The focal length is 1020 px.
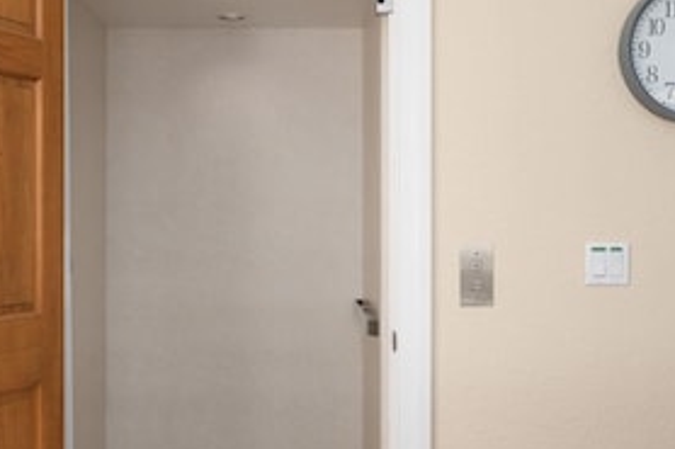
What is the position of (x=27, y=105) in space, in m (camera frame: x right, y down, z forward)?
(-0.78, -0.30, 2.55)

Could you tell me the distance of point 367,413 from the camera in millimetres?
3952

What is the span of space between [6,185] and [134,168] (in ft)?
5.94

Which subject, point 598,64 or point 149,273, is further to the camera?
point 149,273

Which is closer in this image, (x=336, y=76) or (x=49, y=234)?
(x=49, y=234)

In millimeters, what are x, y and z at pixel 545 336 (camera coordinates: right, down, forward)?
(545, 293, 2730)

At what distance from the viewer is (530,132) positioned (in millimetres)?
2715

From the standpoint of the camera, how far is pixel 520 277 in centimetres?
272

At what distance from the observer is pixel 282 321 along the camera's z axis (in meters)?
4.31

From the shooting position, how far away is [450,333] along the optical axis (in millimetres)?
2719

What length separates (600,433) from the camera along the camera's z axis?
2.74m

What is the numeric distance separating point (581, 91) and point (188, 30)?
2046mm

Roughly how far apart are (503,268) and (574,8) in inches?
27.8

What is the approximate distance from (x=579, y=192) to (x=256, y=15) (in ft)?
5.80

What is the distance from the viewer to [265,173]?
4308 millimetres

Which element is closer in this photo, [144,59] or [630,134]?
[630,134]

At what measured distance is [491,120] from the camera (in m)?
2.71

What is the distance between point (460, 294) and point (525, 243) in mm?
219

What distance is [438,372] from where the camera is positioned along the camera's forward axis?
2.72 meters

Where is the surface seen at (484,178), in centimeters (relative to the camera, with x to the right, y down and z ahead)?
(38, -12, 271)

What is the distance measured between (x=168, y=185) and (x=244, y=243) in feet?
1.31

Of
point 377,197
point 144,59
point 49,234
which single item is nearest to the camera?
point 49,234

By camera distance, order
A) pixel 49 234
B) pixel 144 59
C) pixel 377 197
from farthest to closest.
pixel 144 59 > pixel 377 197 > pixel 49 234
